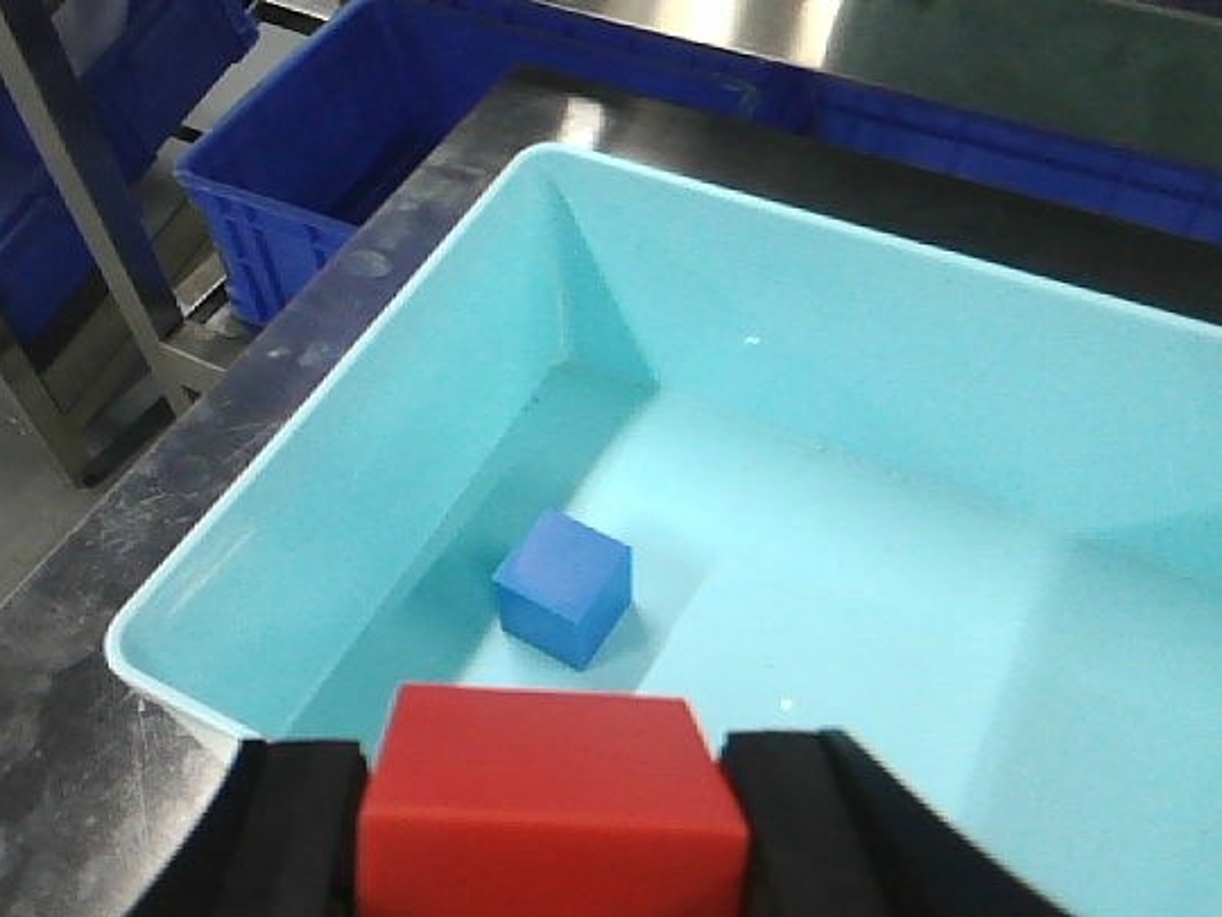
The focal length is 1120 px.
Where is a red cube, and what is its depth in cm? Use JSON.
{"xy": [551, 827], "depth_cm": 9.5}
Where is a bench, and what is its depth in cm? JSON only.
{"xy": [21, 861], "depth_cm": 36.0}
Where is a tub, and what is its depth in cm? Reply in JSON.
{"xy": [338, 453], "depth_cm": 35.3}
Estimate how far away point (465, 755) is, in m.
0.106
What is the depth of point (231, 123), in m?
1.038
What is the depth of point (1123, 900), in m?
0.329
